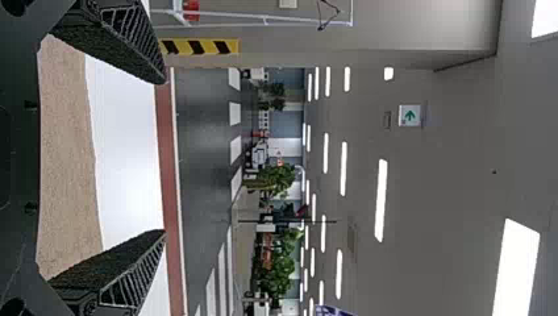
Question: From where the camera is, is pixel (248, 287) the more distant one compared to pixel (461, 88)?
Answer: yes

Question: depth check: pixel (420, 34) beyond pixel (384, 125)?
Answer: no

Question: How long would a straight line from pixel (384, 125) to pixel (248, 287) be? Answer in a sentence.
Answer: distance from pixel (384, 125) to pixel (248, 287) is roughly 25.7ft

Question: Distance from camera to pixel (211, 109) minus distance to pixel (407, 300): what is it? Answer in a sentence.
Answer: Along the optical axis, pixel (211, 109) is offset behind pixel (407, 300) by 4.3ft.

Question: What is the distance between the camera and pixel (424, 240)? Answer in a sentence.
Answer: The distance from the camera to pixel (424, 240) is 10.1ft.

